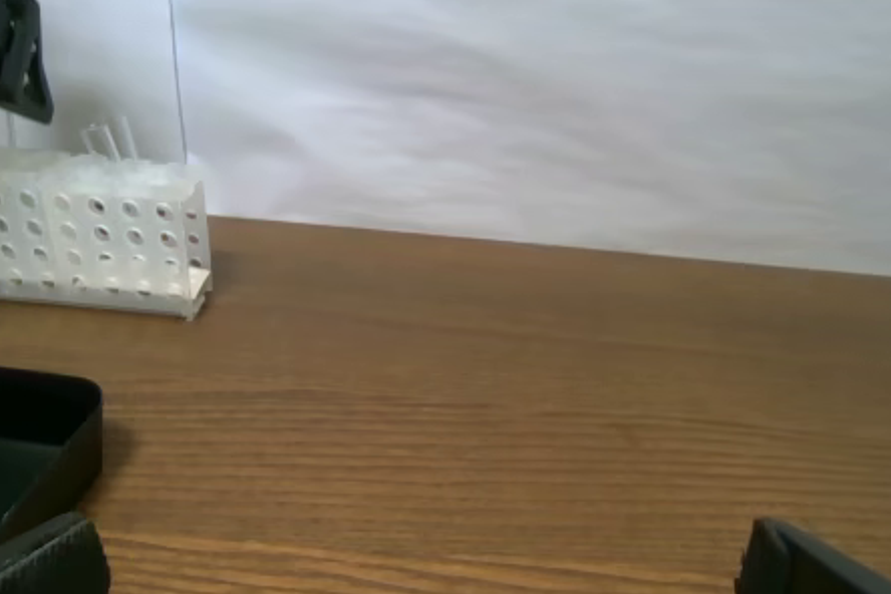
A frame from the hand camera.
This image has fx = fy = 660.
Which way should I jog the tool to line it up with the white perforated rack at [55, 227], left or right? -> left
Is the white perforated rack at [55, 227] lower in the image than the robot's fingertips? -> no
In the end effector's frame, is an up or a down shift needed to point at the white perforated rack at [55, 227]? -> down
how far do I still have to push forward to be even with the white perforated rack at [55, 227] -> 34.2 centimeters
